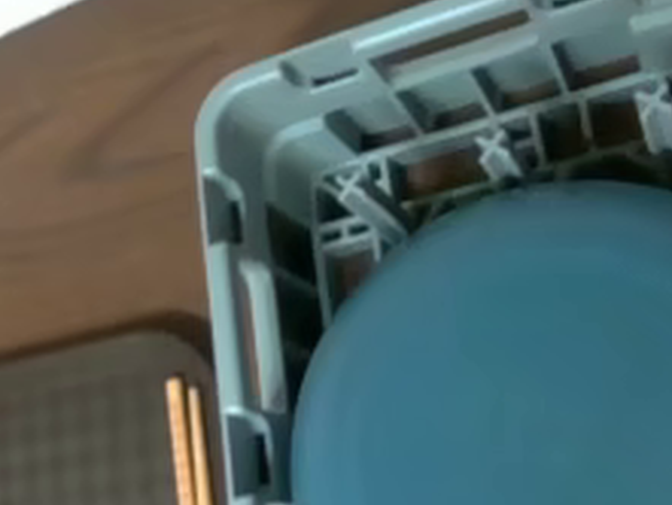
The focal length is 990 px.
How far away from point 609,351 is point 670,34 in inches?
5.61

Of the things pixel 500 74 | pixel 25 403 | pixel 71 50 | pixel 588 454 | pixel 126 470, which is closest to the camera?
pixel 588 454

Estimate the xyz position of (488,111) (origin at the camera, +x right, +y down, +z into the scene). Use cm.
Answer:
(6.2, -6.0, 42.9)

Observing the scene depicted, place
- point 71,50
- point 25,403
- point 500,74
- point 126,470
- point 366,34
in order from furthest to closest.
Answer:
point 71,50, point 25,403, point 126,470, point 500,74, point 366,34

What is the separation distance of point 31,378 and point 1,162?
0.137 meters

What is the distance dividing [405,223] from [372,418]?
0.431 feet

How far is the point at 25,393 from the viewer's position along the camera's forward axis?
51.1 cm

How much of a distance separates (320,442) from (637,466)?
0.330ft

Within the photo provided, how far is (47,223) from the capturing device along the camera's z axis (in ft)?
1.770

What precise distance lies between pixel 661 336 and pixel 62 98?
377 mm

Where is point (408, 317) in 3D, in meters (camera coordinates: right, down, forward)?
(0.023, 0.022, 0.337)

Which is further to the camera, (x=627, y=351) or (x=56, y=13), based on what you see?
(x=56, y=13)

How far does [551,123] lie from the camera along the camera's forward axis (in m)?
0.428

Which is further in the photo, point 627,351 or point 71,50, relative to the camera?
point 71,50

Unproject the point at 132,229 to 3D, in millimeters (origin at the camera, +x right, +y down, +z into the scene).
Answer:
(-109, -12, 516)

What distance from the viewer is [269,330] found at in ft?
1.262

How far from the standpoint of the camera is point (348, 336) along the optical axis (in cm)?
34.9

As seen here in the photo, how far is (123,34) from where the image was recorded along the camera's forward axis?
0.553m

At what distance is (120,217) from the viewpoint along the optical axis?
1.710ft

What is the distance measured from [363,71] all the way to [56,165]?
22.9 cm

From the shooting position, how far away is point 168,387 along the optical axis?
0.476m

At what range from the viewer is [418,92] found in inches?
16.46

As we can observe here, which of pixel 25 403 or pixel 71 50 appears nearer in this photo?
pixel 25 403
